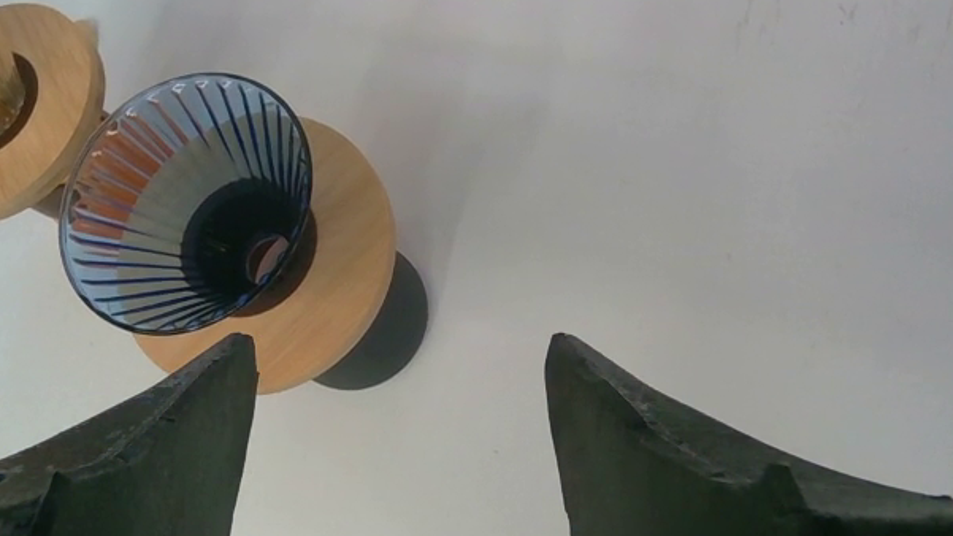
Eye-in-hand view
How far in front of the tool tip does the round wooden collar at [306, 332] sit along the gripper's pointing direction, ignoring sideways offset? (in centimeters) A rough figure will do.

7 cm

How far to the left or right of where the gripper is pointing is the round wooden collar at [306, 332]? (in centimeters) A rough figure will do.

4 cm to the left

